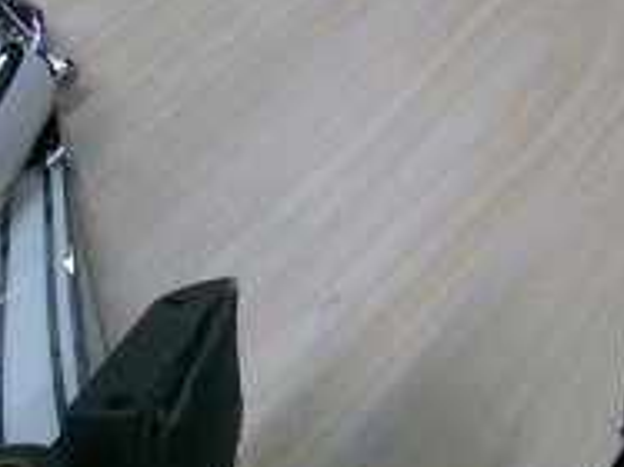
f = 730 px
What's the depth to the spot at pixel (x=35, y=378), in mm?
113mm.
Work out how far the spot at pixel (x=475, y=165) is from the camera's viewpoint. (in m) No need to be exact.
Somewhere near 0.15m.
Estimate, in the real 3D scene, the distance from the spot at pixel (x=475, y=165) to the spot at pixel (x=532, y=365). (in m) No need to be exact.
I'd say 0.04m.
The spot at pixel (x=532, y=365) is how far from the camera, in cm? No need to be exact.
Looks like 13cm.
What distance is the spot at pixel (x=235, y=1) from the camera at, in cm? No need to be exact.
It's 17cm away.
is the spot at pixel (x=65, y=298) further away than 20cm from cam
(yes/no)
no
